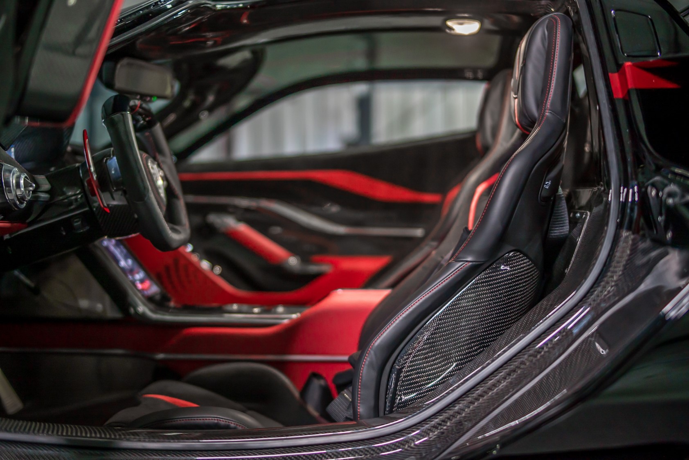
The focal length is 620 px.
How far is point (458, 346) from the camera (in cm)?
117.3
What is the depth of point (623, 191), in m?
1.096
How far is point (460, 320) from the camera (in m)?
1.165
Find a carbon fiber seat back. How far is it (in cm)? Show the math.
Pixel: (487, 250)
Opposite edges: (396, 409), (570, 21)
Size in the image = √((570 - 396)² + (409 - 21)²) = 425 px
True size ≈ 80.0 cm
Distance = focal length · true size / size in the image = 620 · 80.0 / 425 = 116.7 cm
